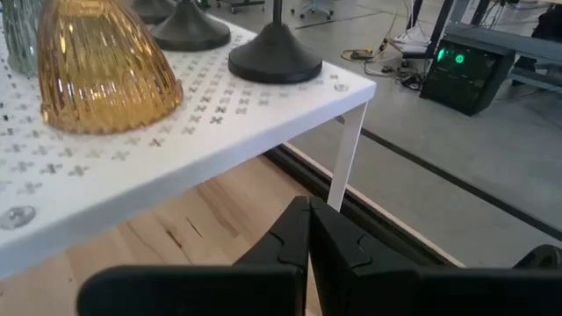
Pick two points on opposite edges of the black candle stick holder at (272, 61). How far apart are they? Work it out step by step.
Real size ~ 4.7 cm
Edge pixels: (239, 75), (295, 38)
Size in pixels = sqrt((295 - 239)**2 + (75 - 38)**2) = 67 px
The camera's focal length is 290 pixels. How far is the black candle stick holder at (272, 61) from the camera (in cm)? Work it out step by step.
Depth = focal length * real size / size in pixels = 290 * 4.7 / 67 = 20.3 cm
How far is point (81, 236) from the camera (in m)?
0.102
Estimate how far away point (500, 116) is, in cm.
226.1
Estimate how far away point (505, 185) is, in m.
1.617
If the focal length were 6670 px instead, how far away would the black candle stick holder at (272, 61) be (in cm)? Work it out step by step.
Depth = focal length * real size / size in pixels = 6670 * 4.7 / 67 = 467.9 cm
